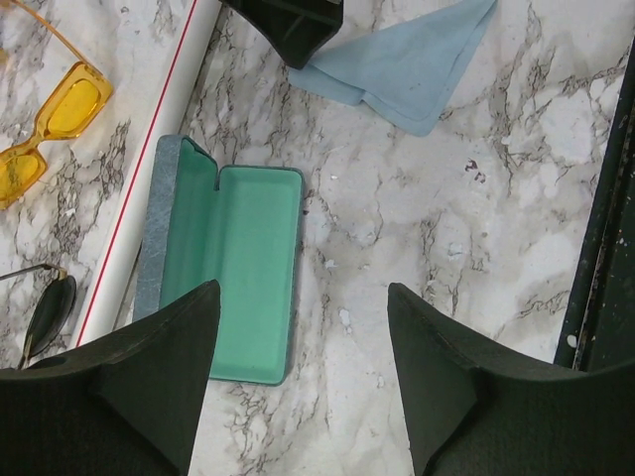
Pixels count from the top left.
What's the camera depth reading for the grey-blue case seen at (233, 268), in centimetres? 30.3 cm from the camera.
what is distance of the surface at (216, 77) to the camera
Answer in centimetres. It's about 32.6 cm away.
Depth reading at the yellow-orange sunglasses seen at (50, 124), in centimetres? The camera is 30.0 cm from the yellow-orange sunglasses seen at (50, 124).
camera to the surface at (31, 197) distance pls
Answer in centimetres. It's about 32.9 cm away.
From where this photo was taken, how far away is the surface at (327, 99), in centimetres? The camera is 31.6 cm from the surface at (327, 99).
